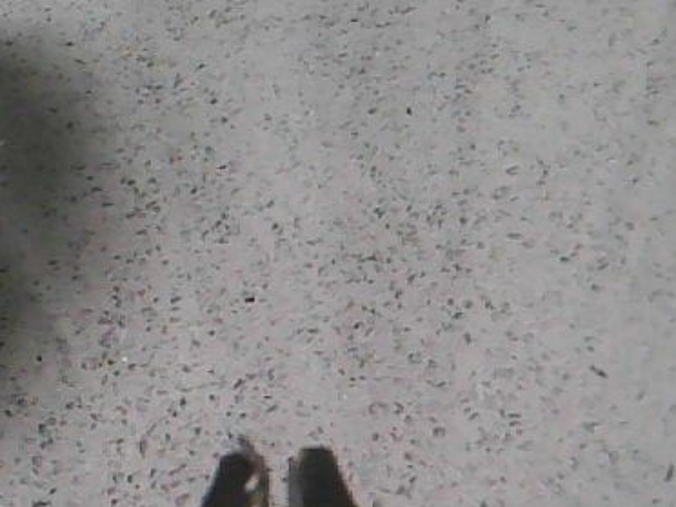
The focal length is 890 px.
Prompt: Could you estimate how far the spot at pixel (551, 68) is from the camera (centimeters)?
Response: Around 29.2 centimeters

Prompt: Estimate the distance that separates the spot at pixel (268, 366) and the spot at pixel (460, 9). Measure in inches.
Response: Around 6.1 inches

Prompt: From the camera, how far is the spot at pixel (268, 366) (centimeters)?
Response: Around 22.5 centimeters

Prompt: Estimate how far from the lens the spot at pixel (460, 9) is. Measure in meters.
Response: Around 0.314 meters

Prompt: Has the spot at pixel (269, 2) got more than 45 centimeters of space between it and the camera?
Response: No

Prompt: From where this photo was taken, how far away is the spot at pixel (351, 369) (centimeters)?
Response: Around 22.3 centimeters

